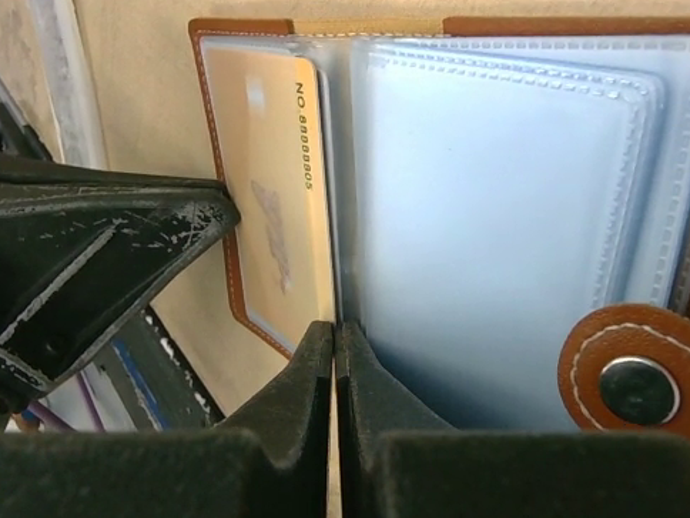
how far away is pixel (x=545, y=403) from pixel (x=230, y=62)
Use millimeters. Digits only.

119

Give the 3D distance separating pixel (x=472, y=199) and pixel (x=324, y=348). Use millimeters. Digits only.

44

So how far away from us is pixel (x=472, y=199) in this picture in millimeters? Digits only.

101

Tell me the distance between pixel (x=491, y=427) and pixel (x=146, y=66). Use millimeters. Digits only.

187

200 mm: is pixel (x=324, y=348) farther than that from the camera?

No.

For this image, determine the depth of pixel (x=491, y=427). Use millimeters. Digits only.

113

